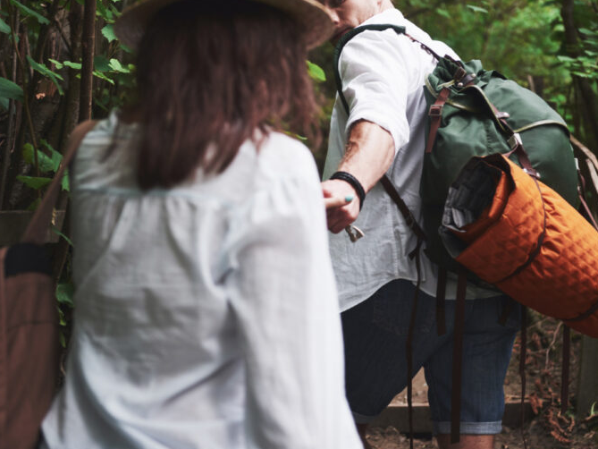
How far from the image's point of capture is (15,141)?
3.23 metres

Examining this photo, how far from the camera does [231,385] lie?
3.79 feet

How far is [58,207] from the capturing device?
2.98m

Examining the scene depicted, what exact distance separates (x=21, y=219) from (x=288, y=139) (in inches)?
65.1

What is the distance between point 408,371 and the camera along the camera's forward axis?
7.22 ft

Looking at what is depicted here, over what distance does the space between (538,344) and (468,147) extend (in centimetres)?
359

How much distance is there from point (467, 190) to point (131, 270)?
43.9 inches

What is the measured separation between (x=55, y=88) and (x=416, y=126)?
1.70 m

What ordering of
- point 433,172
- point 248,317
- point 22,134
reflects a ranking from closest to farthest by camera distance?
point 248,317, point 433,172, point 22,134

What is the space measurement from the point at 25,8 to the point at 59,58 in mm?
1018

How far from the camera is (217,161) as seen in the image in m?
1.13

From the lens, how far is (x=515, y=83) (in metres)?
2.23

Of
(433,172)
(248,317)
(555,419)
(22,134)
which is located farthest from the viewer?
(555,419)

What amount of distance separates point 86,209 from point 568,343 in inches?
68.6

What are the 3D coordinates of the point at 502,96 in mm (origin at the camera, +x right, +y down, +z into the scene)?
(606, -381, 2149)

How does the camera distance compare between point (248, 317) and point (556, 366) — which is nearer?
point (248, 317)

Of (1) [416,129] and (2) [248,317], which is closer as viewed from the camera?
(2) [248,317]

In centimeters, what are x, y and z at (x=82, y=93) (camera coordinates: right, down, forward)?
(-74, -45, 255)

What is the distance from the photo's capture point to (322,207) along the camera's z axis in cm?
114

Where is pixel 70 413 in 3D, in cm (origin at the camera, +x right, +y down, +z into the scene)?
(-37, 30, 121)

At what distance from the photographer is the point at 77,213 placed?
128 cm

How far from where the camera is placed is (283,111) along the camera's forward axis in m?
1.27

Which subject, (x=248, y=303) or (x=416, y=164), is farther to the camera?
(x=416, y=164)
